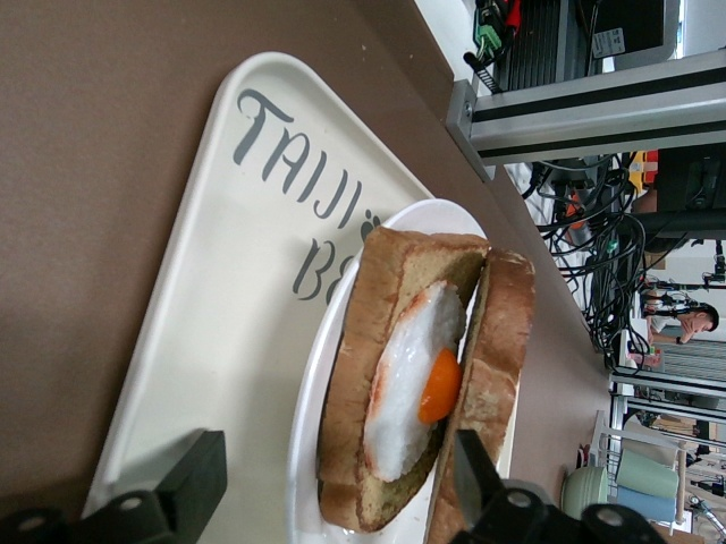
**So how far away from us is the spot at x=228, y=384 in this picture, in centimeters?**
About 15.8 cm.

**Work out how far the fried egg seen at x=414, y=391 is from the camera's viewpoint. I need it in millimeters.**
About 175 mm.

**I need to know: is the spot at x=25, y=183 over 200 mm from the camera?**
No.

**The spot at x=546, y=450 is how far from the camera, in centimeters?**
About 60.7 cm.

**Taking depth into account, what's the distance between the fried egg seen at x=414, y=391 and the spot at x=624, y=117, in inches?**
About 8.5 in.

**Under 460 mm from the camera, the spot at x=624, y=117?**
Yes.

